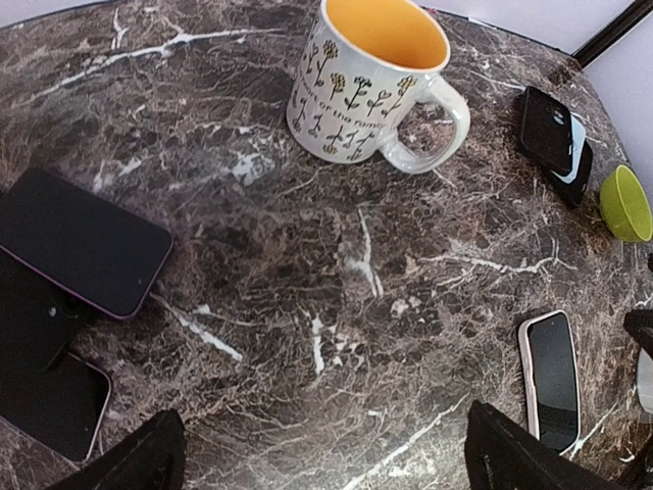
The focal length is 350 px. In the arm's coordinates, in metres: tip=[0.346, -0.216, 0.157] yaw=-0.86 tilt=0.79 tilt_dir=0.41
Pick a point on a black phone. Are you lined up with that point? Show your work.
Black phone: at (100, 252)
Where the gripper would land, going straight down: (265, 392)
Offset right in the picture: about -0.118 m
Offset up in the picture: about 0.084 m
Picture right, in the arm's axes = (cos(yaw), sin(yaw)) = (cos(-0.86), sin(-0.86)) = (0.652, -0.758)
Picture up, in the arm's axes = (-sin(yaw), cos(yaw)) = (0.758, 0.652)
Move = offset right * picture right + offset up * picture up = -0.118 * (0.652, -0.758) + 0.084 * (0.758, 0.652) = (-0.013, 0.144) m
Goal = tip + move = (0.346, -0.216) + (-0.013, 0.144) = (0.333, -0.072) m
Distance to move = sqrt((-0.013)^2 + 0.144^2) = 0.145 m
Lined up (within 0.02 m)? 0.145 >= 0.02, so no
